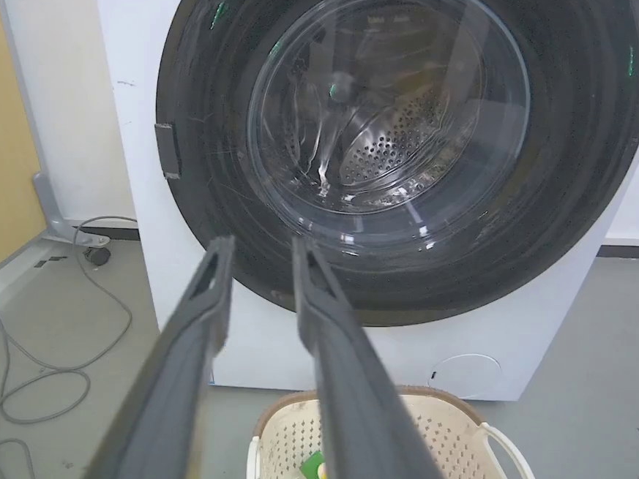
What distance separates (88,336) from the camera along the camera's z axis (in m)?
0.740

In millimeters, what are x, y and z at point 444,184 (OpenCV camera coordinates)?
(160, -71, 487)

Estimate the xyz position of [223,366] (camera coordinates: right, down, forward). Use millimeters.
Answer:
(-163, 216, 600)

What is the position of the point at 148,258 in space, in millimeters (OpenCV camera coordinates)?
(-242, 28, 484)

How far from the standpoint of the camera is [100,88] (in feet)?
2.812

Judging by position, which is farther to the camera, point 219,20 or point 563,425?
point 563,425

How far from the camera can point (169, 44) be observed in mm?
328

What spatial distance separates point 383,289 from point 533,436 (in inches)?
16.16

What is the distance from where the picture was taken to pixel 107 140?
92.7cm

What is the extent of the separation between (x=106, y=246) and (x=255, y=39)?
0.950m

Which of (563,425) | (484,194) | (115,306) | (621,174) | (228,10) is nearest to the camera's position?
(228,10)

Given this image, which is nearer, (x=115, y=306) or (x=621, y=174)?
(x=621, y=174)

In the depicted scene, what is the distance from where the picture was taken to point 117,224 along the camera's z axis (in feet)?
3.434

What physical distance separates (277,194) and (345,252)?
4.77 inches

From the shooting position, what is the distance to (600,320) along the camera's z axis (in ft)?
2.963

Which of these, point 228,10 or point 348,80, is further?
point 348,80

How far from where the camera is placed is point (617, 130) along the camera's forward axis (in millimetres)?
375

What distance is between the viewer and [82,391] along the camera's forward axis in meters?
0.625

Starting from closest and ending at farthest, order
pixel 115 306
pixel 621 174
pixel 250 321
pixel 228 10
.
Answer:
pixel 228 10 → pixel 621 174 → pixel 250 321 → pixel 115 306

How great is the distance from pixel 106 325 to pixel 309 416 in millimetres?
549

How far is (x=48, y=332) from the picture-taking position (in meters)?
0.742

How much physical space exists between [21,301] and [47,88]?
570 mm

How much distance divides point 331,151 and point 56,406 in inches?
25.96
